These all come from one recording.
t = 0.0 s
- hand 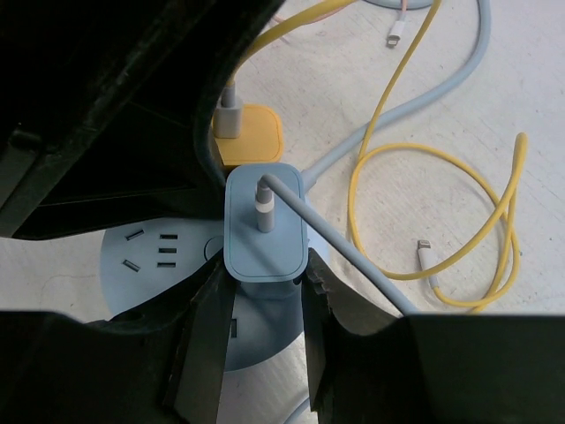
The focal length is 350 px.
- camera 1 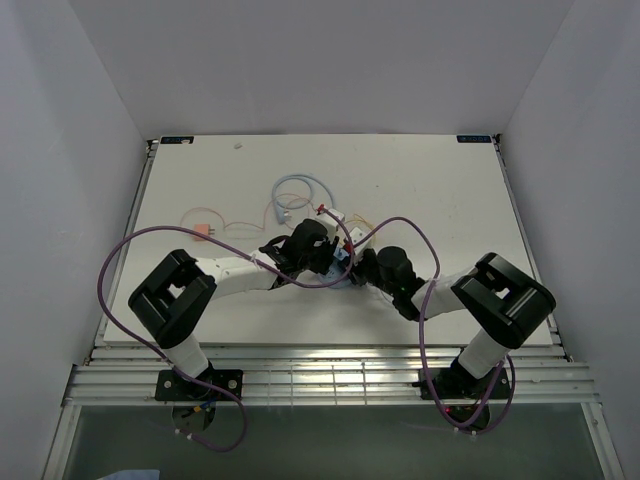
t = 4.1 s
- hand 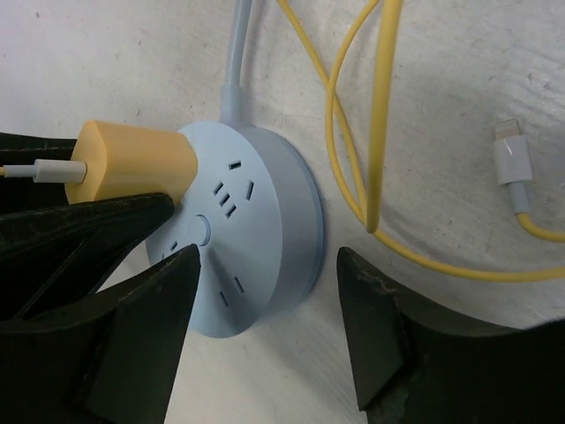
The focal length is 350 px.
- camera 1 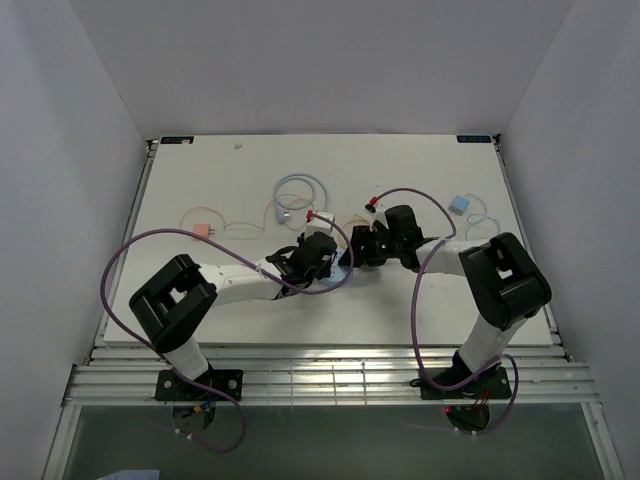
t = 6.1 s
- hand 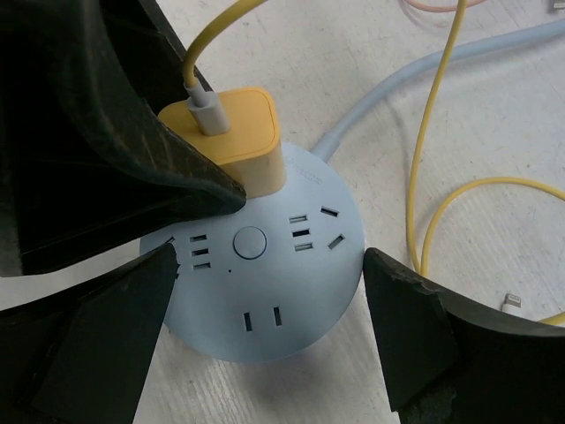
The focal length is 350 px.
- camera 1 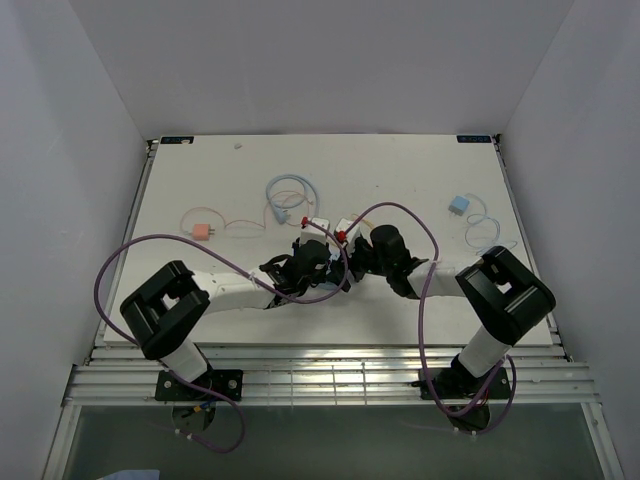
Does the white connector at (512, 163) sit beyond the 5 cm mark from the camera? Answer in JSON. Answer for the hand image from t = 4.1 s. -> {"answer": true}
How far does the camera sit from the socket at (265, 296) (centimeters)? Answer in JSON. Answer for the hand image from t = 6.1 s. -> {"answer_cm": 14.4}
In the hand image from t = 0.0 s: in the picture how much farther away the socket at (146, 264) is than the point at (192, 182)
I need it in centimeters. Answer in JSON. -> {"answer_cm": 3.7}
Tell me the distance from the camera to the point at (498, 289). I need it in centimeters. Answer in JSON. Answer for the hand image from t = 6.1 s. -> {"answer_cm": 17.3}
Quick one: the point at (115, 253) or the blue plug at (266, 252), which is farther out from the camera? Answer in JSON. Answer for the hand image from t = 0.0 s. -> {"answer": "point at (115, 253)"}
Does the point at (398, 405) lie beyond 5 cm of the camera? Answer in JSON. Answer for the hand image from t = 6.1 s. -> {"answer": true}
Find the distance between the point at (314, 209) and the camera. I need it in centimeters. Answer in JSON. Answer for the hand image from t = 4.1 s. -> {"answer_cm": 14.7}
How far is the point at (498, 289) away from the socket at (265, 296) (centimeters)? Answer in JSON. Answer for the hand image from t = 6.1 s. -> {"answer_cm": 12.0}
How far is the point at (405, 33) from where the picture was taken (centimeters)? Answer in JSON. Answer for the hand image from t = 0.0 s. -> {"answer_cm": 26.0}
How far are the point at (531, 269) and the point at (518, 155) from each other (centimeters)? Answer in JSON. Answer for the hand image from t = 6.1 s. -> {"answer_cm": 6.2}
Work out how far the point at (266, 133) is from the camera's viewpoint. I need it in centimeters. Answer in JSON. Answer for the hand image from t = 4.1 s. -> {"answer_cm": 15.4}
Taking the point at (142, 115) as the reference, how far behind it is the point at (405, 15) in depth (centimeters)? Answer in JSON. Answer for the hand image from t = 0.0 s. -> {"answer_cm": 19.8}
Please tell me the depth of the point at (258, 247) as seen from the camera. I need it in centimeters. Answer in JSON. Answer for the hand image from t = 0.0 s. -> {"answer_cm": 11.1}
